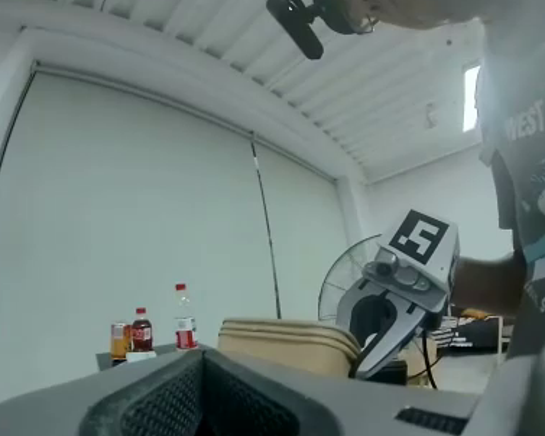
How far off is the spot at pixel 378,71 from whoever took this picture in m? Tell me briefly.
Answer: About 1.89 m from the camera.
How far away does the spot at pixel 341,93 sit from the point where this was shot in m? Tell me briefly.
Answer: Close to 2.11 m.
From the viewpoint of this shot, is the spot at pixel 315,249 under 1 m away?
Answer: no
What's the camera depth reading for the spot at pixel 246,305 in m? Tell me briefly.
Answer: Approximately 1.30 m.
